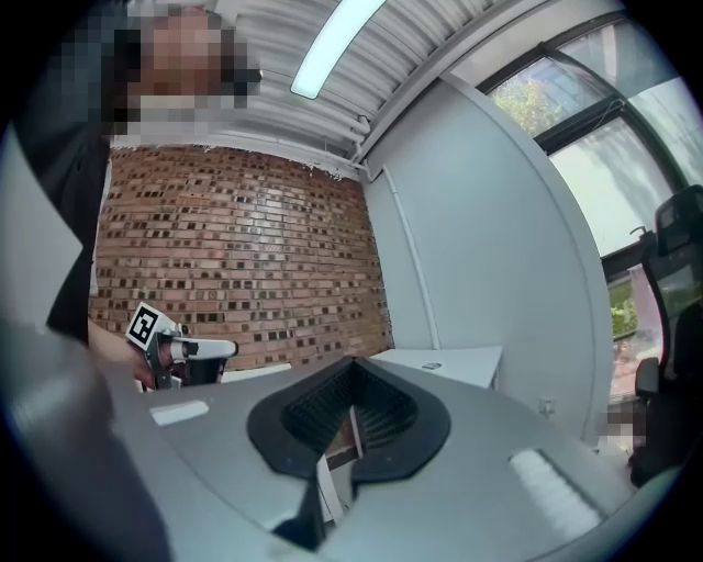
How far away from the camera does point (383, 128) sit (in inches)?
51.84

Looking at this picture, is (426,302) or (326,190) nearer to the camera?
(426,302)

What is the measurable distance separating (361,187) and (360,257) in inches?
35.07

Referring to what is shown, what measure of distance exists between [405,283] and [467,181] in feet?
2.68

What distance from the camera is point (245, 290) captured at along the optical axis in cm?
85.2

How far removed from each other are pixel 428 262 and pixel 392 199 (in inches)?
26.46

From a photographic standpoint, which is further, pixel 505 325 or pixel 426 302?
pixel 426 302

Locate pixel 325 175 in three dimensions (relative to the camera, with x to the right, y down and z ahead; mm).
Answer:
(-288, -1004, 1462)

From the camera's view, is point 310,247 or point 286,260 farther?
point 310,247

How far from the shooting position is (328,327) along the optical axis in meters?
1.06

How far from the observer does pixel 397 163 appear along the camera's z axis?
129.6cm

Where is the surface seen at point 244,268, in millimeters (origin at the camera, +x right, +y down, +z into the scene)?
(-657, -54, 879)

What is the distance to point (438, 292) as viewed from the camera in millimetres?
1007

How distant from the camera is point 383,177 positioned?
4.739 ft

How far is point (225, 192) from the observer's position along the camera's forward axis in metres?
0.91

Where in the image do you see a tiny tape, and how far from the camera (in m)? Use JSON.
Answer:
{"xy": [430, 366], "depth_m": 0.651}

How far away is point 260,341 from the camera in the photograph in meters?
0.82

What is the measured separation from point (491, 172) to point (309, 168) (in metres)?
1.46
